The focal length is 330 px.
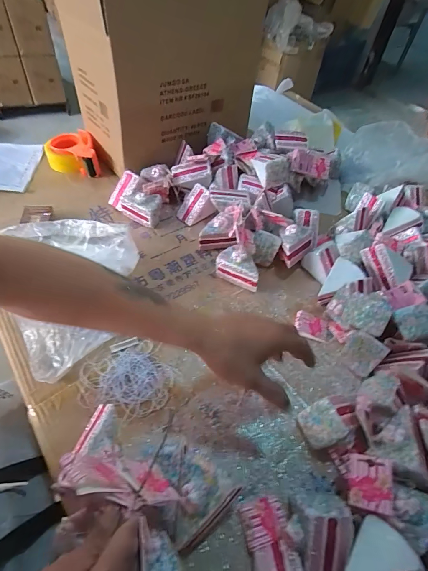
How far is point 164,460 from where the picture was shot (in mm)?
369

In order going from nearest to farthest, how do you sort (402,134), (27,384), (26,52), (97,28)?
1. (27,384)
2. (97,28)
3. (402,134)
4. (26,52)

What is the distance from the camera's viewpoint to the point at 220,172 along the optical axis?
0.752 m

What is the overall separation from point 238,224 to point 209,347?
0.328 meters

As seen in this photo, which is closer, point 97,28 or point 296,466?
point 296,466

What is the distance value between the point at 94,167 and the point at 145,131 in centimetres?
15.7

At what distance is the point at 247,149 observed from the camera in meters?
0.803

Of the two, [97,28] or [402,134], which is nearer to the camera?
[97,28]

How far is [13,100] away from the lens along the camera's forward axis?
7.515ft

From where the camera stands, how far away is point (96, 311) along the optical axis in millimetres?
354

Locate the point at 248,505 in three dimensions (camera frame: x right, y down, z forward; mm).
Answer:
(42, 272, 407)

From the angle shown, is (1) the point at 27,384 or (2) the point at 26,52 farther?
(2) the point at 26,52

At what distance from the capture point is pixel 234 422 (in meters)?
0.478

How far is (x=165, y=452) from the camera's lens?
1.223 feet

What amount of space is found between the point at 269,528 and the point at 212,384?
19.2 centimetres

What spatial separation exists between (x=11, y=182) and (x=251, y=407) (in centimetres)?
74.0

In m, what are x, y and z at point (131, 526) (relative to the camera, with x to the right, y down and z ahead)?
(-0.069, 0.200, 0.275)

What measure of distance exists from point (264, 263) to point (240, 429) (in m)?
0.328

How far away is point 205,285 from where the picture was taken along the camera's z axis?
25.53 inches

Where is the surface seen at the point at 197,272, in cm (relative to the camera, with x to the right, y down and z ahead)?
(-3.4, -2.7, 66.9)

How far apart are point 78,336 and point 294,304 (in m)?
0.390

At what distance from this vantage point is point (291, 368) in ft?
1.768

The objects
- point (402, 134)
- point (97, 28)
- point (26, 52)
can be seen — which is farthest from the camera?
point (26, 52)
